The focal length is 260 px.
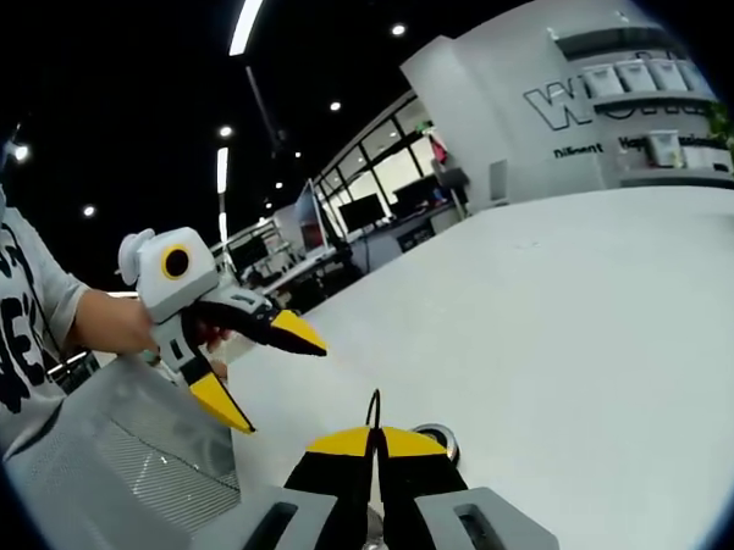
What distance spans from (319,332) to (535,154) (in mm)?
2010

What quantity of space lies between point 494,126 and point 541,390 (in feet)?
7.25

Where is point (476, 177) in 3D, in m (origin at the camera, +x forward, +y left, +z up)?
(1.991, -0.936, 0.867)

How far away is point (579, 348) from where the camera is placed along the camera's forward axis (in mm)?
160

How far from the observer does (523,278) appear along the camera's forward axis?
0.33 meters

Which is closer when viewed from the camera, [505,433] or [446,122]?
[505,433]

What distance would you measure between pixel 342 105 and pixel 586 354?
3.48 m

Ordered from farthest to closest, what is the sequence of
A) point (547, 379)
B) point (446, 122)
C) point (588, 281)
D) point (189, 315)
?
point (446, 122) > point (588, 281) > point (189, 315) > point (547, 379)

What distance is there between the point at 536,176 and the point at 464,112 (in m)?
0.84

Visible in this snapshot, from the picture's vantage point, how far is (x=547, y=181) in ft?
4.79

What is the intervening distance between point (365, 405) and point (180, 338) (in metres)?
0.18

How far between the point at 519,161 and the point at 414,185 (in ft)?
3.63

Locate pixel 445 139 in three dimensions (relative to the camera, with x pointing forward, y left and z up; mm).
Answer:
(2092, -704, 1275)

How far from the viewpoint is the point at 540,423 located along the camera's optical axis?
0.12 m

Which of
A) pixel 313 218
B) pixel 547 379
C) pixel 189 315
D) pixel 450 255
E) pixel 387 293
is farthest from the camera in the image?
pixel 313 218

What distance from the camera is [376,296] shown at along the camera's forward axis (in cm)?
54.5

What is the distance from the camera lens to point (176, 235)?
0.563ft

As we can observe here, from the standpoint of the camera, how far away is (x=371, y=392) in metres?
0.24

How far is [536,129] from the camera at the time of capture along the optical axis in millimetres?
1436

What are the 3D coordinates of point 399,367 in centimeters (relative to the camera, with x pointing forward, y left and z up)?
(26.6, -3.6, -10.0)

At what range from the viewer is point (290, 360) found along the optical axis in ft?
1.36

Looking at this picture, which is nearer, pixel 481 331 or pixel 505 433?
pixel 505 433

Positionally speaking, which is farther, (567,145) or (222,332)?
(567,145)
